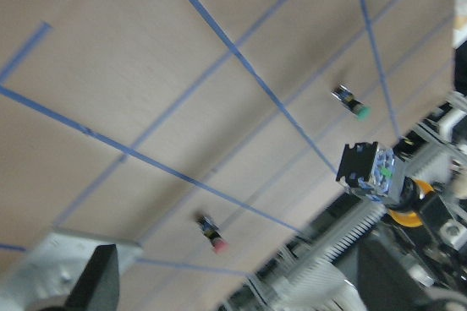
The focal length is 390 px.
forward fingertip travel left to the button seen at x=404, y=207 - 30.4 centimeters
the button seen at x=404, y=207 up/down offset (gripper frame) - down 9.5 centimeters
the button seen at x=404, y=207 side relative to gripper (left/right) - right
